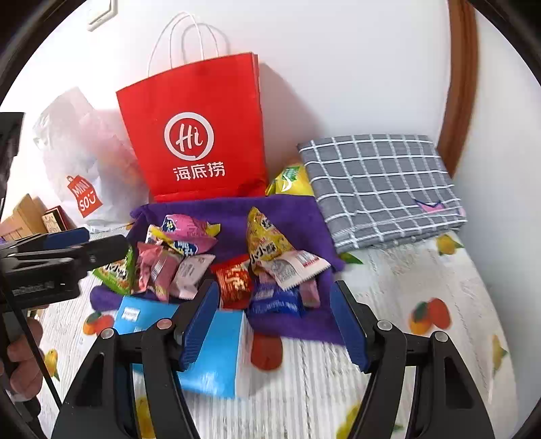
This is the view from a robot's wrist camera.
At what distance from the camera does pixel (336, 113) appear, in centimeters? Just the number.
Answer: 36.9
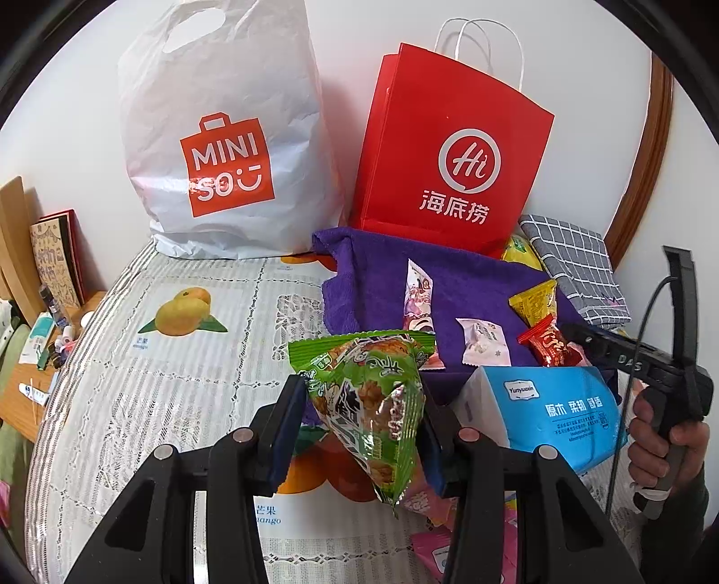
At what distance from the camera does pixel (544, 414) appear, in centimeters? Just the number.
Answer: 13.5
